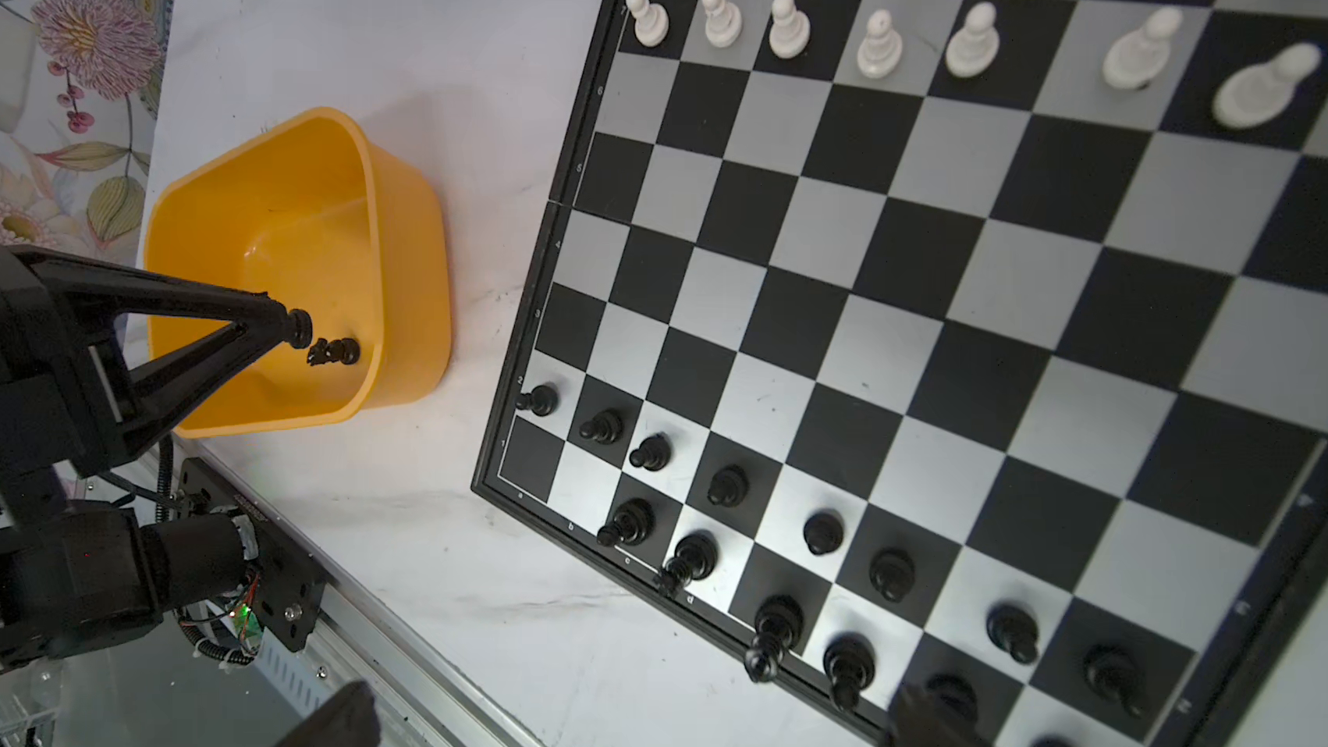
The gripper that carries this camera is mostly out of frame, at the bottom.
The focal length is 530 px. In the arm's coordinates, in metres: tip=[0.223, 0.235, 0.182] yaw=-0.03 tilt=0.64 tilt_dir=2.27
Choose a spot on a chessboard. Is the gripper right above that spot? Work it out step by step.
Chessboard: at (946, 390)
Going straight down, the gripper lands at: (776, 532)
Gap right in the picture: about 0.064 m
Gap up in the picture: about 0.057 m
Picture right, in the arm's axes = (cos(yaw), sin(yaw)) = (cos(-0.03), sin(-0.03)) = (1.000, -0.030)
Picture up, in the arm's axes = (-sin(yaw), cos(yaw)) = (0.030, 1.000)
Move = gap right * picture right + gap up * picture up = 0.064 * (1.000, -0.030) + 0.057 * (0.030, 1.000) = (0.066, 0.055) m
Goal = tip + move = (0.223, 0.235) + (0.066, 0.055) = (0.289, 0.290) m
Length of the move = sqrt(0.066^2 + 0.055^2) = 0.086 m
Lined up (within 0.02 m)? 0.086 >= 0.02, so no
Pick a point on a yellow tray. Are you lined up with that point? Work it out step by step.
Yellow tray: at (311, 221)
Going straight down, the gripper lands at: (776, 532)
Gap right in the picture: about -0.340 m
Gap up in the picture: about 0.182 m
Picture right, in the arm's axes = (cos(yaw), sin(yaw)) = (cos(-0.03), sin(-0.03)) = (1.000, -0.030)
Picture up, in the arm's axes = (-sin(yaw), cos(yaw)) = (0.030, 1.000)
Move = gap right * picture right + gap up * picture up = -0.340 * (1.000, -0.030) + 0.182 * (0.030, 1.000) = (-0.335, 0.192) m
Goal = tip + move = (0.223, 0.235) + (-0.335, 0.192) = (-0.112, 0.427) m
Length of the move = sqrt((-0.335)^2 + 0.192^2) = 0.386 m
Lined up (within 0.02 m)? 0.386 >= 0.02, so no
